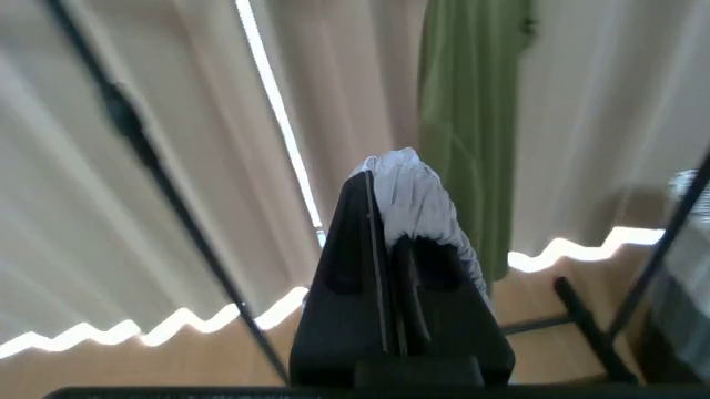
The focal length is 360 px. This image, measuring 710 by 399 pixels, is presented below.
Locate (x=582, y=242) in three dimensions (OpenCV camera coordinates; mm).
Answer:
(611, 111, 948)

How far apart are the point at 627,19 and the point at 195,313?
1.163m

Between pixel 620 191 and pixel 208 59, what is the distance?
0.915 metres

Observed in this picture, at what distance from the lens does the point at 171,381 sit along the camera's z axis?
3.292ft

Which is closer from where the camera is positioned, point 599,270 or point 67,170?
point 67,170

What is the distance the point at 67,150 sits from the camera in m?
0.639

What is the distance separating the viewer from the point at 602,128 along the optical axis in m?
0.718

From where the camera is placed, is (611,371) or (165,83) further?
(611,371)

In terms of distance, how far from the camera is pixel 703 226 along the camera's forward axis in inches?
24.59

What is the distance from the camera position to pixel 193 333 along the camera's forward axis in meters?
1.073

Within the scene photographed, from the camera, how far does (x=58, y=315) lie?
0.988 m

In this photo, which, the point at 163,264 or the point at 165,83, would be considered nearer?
the point at 165,83

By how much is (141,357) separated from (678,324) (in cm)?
133.1

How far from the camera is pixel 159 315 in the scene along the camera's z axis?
1.014 metres

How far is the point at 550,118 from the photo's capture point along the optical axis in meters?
0.698

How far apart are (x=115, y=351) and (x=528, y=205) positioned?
124.6cm

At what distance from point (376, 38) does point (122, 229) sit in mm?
662

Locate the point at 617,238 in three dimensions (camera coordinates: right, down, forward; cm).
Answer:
(69.4, 10.1, 93.4)

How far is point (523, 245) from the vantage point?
945 mm

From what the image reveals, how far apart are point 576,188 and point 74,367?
1.479m

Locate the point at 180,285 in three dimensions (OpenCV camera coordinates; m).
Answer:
(-0.442, 0.219, 0.919)
